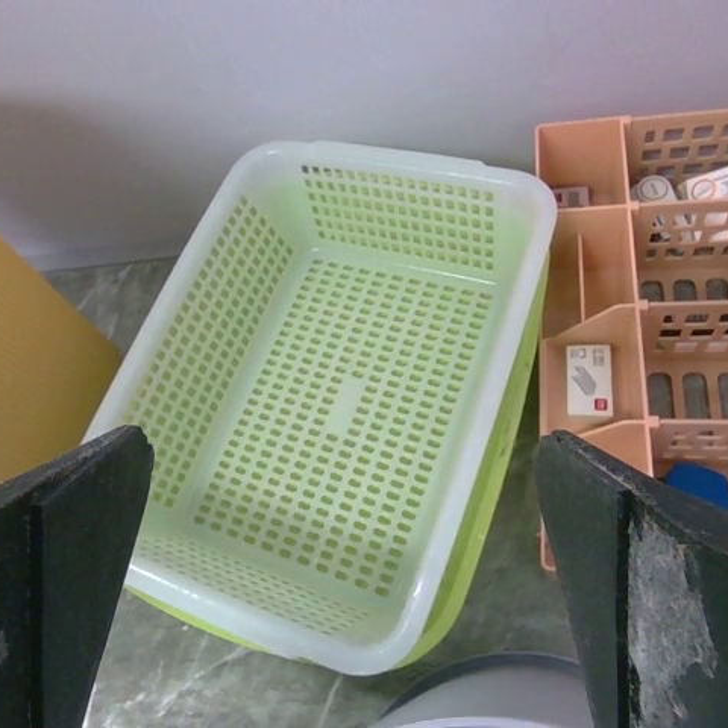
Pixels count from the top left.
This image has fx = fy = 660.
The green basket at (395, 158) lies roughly 39.0 cm from the fingertips.
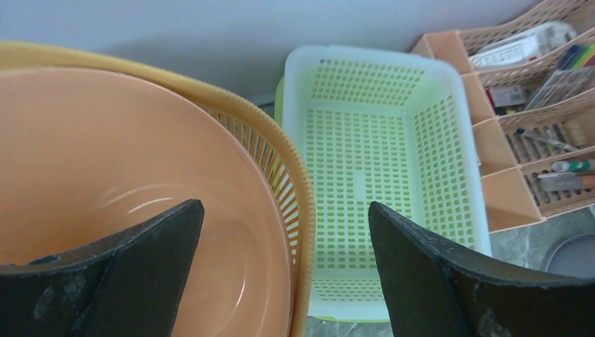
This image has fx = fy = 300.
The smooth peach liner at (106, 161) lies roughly 13.1 cm from the fingertips.
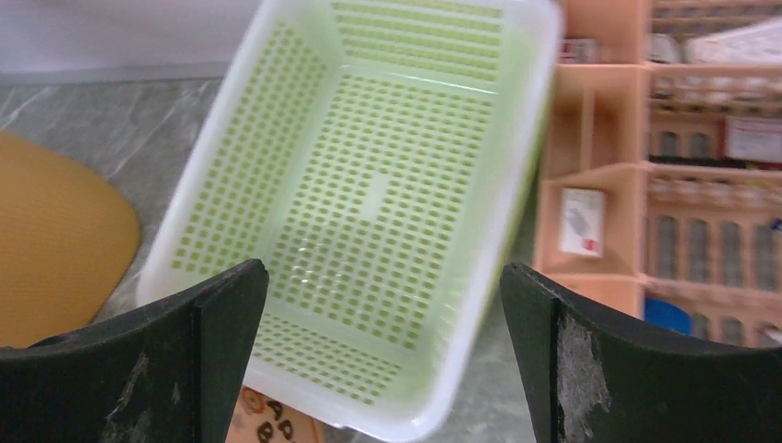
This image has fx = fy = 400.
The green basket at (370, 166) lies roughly 27.9 cm from the fingertips.
